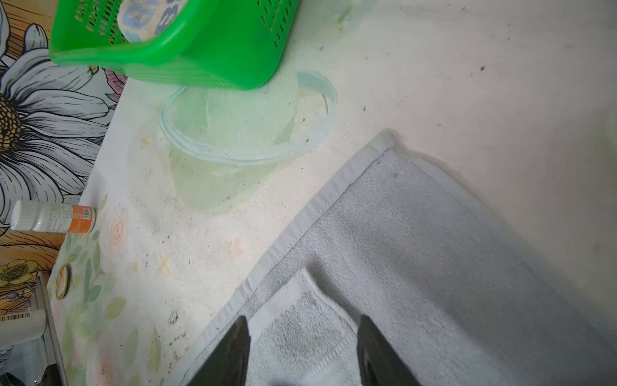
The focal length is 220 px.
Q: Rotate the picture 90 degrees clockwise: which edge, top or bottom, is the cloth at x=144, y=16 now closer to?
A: Top.
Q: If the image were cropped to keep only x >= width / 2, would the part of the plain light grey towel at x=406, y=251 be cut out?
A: No.
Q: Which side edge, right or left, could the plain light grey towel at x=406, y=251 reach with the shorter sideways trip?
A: Right.
